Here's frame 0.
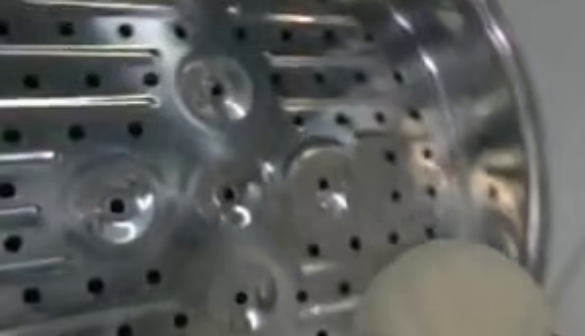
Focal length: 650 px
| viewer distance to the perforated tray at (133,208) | 31.7cm |
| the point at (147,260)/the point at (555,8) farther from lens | the point at (555,8) |
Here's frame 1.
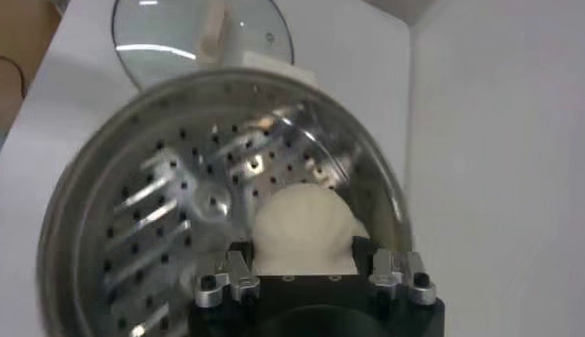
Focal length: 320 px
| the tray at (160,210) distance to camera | 29.5cm |
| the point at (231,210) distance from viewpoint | 31.9cm |
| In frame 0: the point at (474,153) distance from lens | 35.9cm |
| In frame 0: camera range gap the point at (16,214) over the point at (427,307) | 7.9cm |
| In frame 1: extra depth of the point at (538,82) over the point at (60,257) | 21.1cm |
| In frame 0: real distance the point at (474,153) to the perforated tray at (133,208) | 18.1cm |
